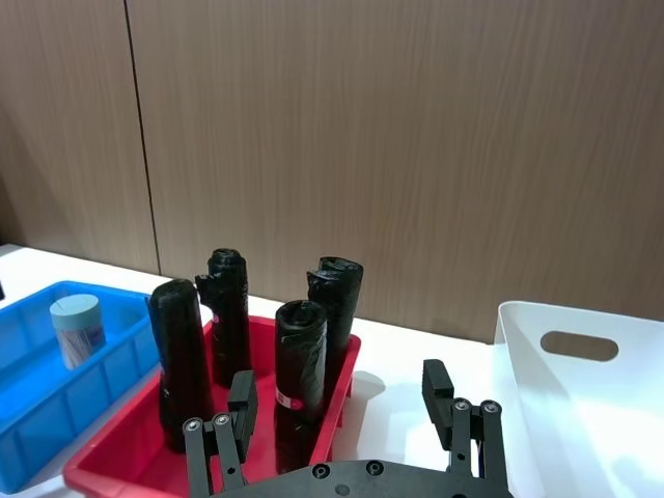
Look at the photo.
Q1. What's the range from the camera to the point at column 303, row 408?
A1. Roughly 329 millimeters

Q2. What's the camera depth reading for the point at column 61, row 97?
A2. Roughly 681 millimeters

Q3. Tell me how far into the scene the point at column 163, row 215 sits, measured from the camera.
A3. Roughly 698 millimeters

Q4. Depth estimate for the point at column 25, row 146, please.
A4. Roughly 745 millimeters

